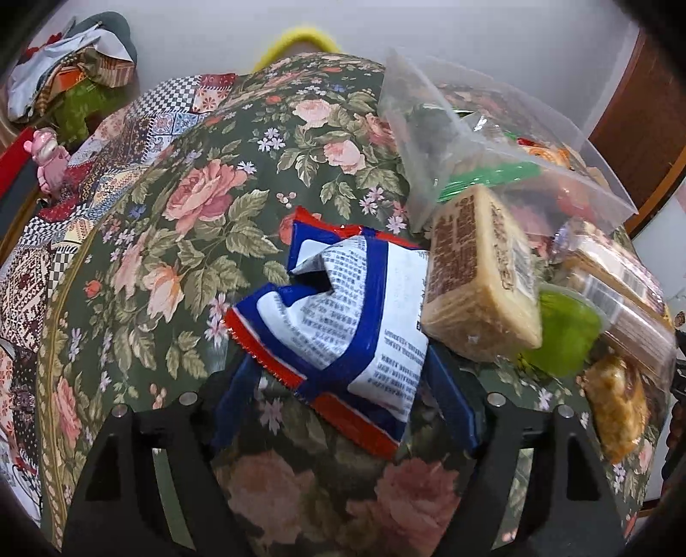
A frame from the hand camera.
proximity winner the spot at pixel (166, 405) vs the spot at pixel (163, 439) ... the spot at pixel (163, 439)
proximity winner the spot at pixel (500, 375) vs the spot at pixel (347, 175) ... the spot at pixel (500, 375)
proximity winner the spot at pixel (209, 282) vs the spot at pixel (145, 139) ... the spot at pixel (209, 282)
